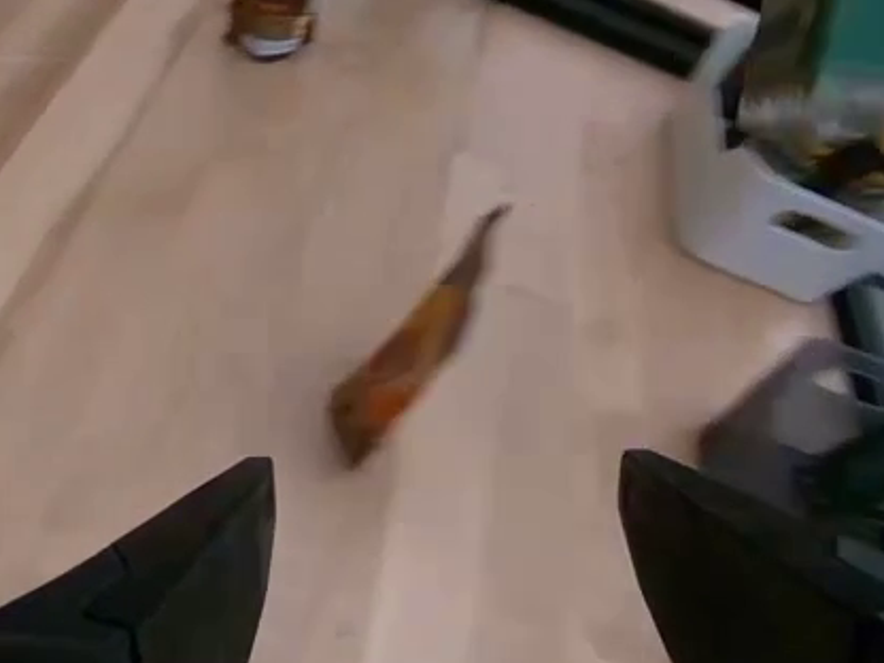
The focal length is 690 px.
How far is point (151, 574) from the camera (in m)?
0.07
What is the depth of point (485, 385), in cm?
37.4
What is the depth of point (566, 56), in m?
0.57
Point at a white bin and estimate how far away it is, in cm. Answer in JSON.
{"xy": [736, 194], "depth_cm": 43.7}
